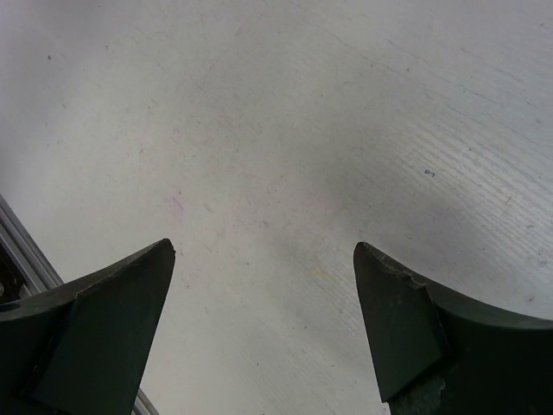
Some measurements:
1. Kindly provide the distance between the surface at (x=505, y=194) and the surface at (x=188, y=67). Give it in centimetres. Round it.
28 centimetres.
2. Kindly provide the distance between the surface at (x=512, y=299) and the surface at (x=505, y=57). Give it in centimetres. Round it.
15 centimetres.
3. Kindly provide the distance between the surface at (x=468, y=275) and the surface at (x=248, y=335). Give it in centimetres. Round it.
18 centimetres.
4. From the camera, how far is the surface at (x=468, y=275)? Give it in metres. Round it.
0.21 metres.
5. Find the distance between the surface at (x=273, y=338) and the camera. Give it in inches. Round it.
11 inches.
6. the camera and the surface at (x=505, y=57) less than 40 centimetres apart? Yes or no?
Yes.
